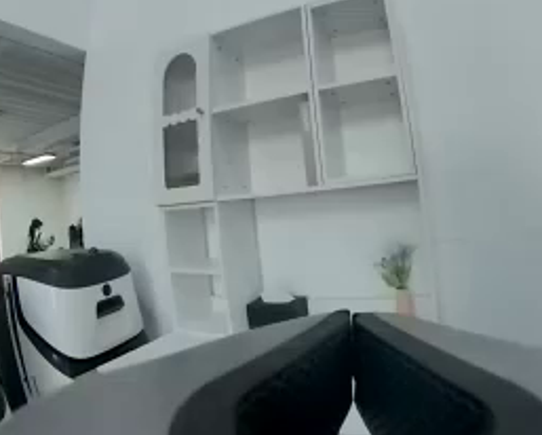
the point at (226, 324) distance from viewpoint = 1.3 metres.
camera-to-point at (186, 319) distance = 1.3 metres.
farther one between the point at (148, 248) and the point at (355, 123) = The point at (148, 248).
